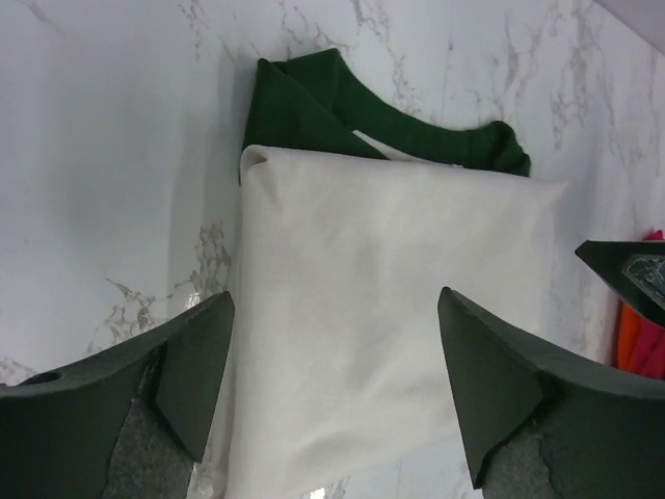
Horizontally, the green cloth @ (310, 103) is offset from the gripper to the left.
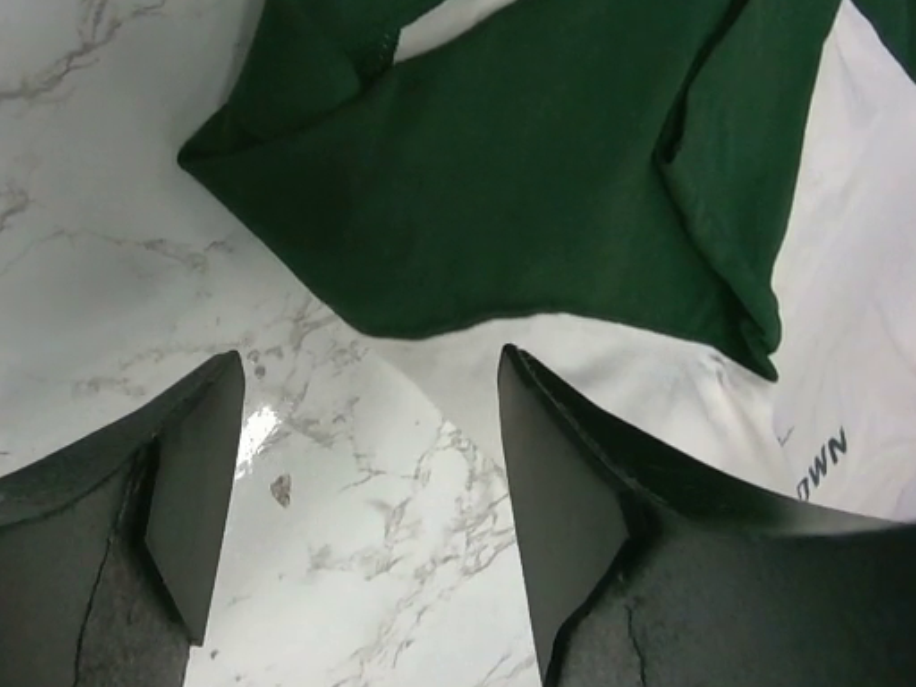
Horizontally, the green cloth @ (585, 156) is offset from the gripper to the right.
